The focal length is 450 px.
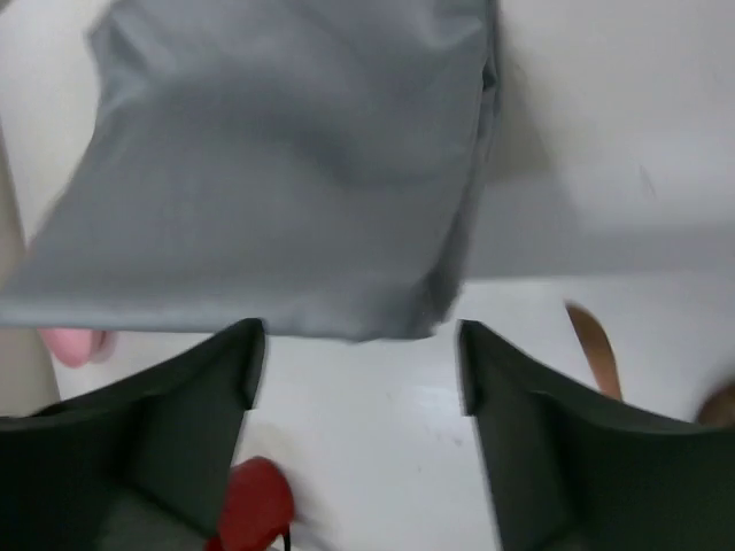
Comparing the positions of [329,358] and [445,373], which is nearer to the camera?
[445,373]

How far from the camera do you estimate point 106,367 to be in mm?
633

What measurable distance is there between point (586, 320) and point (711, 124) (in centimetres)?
11.8

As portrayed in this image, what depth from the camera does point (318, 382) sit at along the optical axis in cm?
39.8

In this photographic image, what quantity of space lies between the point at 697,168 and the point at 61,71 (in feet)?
2.224

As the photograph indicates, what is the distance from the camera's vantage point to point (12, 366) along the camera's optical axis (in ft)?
2.351

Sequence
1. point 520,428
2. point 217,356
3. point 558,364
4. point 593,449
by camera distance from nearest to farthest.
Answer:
point 593,449 → point 520,428 → point 217,356 → point 558,364

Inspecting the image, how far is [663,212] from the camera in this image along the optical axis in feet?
0.766

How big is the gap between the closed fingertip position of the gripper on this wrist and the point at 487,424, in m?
0.050

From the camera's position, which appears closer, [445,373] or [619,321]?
[619,321]

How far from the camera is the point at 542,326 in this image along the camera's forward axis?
27.9 centimetres

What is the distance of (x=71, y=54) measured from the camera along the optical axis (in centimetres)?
53.7

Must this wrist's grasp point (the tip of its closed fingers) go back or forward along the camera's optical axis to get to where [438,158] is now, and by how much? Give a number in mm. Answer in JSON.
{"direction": "forward", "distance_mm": 105}

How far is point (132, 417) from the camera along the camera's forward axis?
0.075 m

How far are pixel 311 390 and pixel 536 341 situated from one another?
0.690 ft

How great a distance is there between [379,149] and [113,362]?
54.1 centimetres

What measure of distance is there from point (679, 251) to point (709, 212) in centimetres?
2.3

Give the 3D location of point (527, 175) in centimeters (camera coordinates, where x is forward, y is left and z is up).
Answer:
(26.9, -9.0, 5.8)

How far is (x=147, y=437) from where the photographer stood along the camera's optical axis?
8.0 cm

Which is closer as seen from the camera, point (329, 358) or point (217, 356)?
point (217, 356)

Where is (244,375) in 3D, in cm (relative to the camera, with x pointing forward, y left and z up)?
(13.5, 4.0, -3.1)

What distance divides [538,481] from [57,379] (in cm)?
88.5

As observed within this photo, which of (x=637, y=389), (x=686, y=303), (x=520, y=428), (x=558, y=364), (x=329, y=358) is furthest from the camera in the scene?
(x=329, y=358)

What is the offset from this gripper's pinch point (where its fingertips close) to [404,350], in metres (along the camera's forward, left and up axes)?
(0.192, -0.026, -0.040)

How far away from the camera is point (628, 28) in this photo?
0.747 feet

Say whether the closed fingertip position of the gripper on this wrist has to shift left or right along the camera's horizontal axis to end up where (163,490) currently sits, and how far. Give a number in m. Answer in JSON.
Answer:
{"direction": "left", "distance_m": 0.036}

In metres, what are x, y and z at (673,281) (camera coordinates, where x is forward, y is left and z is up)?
(0.236, -0.156, -0.005)
